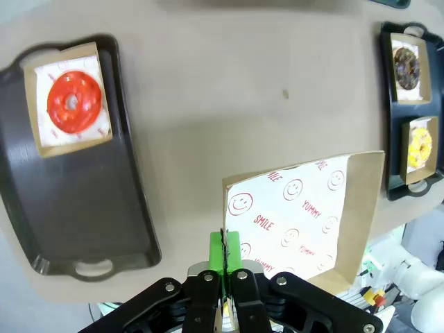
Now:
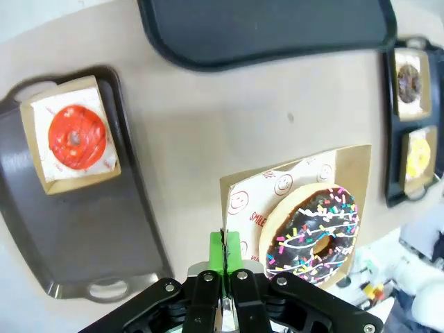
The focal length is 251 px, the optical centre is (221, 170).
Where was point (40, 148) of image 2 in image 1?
[39, 114]
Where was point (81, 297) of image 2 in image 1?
[66, 274]
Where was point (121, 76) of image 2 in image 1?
[122, 47]
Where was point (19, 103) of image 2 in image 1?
[23, 69]
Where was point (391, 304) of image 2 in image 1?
[392, 313]
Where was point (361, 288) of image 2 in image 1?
[361, 293]
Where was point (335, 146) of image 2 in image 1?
[332, 129]
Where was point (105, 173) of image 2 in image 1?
[98, 139]
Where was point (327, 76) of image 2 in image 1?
[322, 58]
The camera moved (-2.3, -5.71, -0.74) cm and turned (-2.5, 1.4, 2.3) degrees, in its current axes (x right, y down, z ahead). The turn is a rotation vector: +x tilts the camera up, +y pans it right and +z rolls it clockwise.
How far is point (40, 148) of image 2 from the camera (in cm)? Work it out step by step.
In image 1: (39, 114)
Lens distortion: too large to triangulate
Depth ≈ 30.4 cm
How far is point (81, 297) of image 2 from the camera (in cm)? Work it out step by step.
In image 1: (66, 274)
Lens distortion: too large to triangulate
Depth ≈ 39.9 cm
